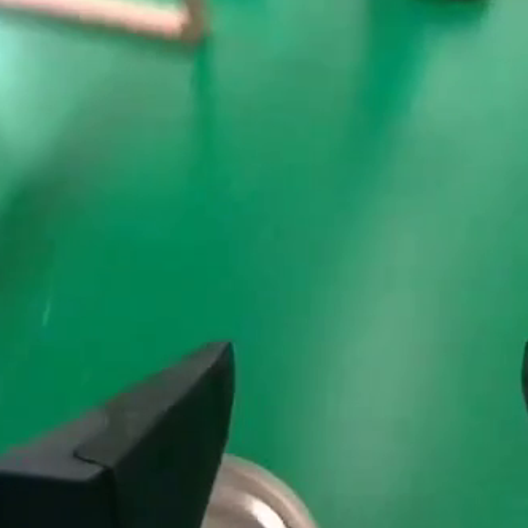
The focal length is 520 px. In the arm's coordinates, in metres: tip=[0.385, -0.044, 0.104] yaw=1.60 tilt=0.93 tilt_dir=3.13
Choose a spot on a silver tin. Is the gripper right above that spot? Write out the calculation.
Silver tin: pixel (258, 520)
Spot straight below the gripper: (346, 482)
Gap right in the picture ≈ -0.031 m
Gap up in the picture ≈ -0.019 m
Picture right, in the arm's axes = (cos(yaw), sin(yaw)) = (cos(1.60), sin(1.60)) = (-0.029, 1.000)
Picture up, in the arm's axes = (-sin(yaw), cos(yaw)) = (-1.000, -0.029)
Move = gap right * picture right + gap up * picture up = -0.031 * (-0.029, 1.000) + (-0.019) * (-1.000, -0.029) = (0.020, -0.030) m
New position = tip + move = (0.385, -0.044) + (0.020, -0.030) = (0.405, -0.074) m
Distance to move = sqrt(0.020^2 + (-0.030)^2) = 0.036 m
Lined up (within 0.02 m)? 0.036 >= 0.02, so no
